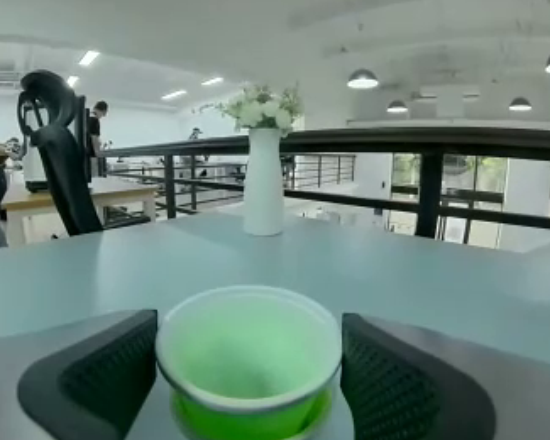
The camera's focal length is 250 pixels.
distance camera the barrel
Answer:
no barrel visible
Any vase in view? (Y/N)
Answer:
Y
